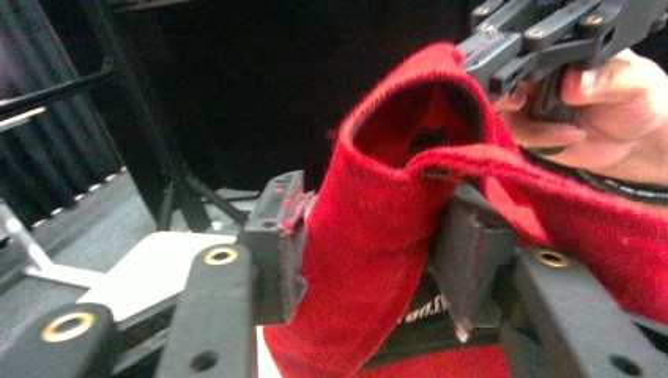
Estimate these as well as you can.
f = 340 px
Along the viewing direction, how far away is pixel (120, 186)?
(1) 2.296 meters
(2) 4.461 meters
(1)
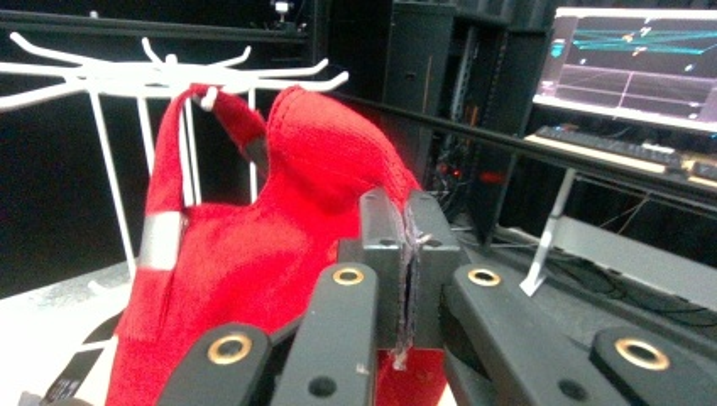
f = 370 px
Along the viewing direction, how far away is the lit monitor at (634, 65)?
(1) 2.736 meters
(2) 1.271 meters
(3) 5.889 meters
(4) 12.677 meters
(2)
